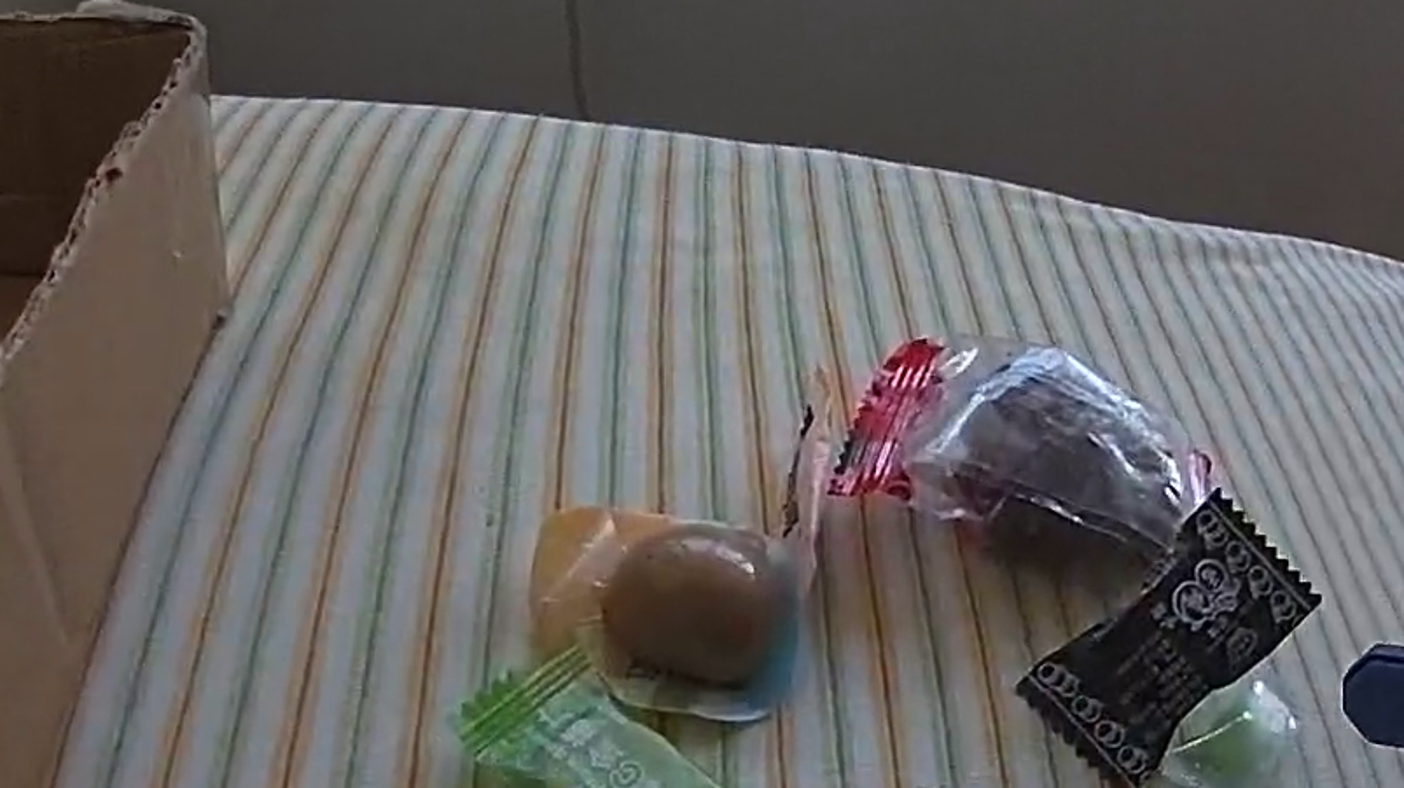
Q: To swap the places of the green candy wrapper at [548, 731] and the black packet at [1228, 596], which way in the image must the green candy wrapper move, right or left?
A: Right
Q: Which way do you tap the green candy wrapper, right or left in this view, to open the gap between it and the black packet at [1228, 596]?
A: Left
